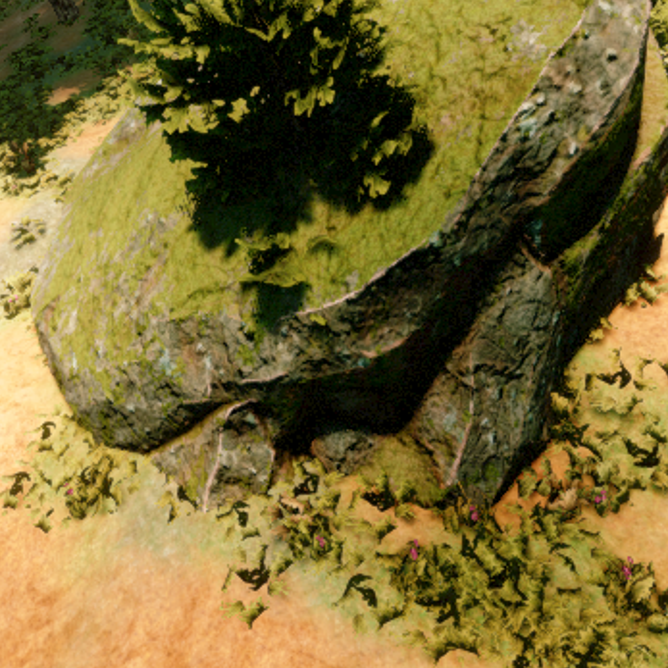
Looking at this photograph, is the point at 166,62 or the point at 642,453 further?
the point at 642,453

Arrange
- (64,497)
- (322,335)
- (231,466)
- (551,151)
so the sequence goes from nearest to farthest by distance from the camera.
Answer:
(551,151)
(322,335)
(231,466)
(64,497)

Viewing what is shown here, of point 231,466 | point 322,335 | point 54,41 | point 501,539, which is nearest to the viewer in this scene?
point 322,335

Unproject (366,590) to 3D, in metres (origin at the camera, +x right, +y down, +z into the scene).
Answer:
(0.30, 2.49, 6.83)

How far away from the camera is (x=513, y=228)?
6.10 m

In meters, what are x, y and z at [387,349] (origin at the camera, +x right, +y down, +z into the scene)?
(0.52, 0.11, 6.29)

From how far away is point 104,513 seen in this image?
8.08 metres

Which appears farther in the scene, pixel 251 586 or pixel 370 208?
pixel 251 586

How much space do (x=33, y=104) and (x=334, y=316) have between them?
13597 millimetres

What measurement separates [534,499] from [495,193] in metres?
3.55

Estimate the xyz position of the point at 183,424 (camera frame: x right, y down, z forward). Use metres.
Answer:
(-1.86, 1.05, 7.77)

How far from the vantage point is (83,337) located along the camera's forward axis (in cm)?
845

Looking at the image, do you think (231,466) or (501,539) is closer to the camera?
(501,539)

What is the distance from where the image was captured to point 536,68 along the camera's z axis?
5.53 meters

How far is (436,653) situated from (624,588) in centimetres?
198

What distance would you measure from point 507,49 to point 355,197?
6.79 ft

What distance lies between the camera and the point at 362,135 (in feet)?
19.9

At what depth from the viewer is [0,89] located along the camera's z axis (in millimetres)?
16040

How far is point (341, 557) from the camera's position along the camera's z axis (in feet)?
23.0

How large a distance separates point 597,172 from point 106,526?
695 cm

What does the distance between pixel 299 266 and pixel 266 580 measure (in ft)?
10.9

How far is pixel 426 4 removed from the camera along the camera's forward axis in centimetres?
630

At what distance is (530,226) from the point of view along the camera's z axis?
6.20 meters
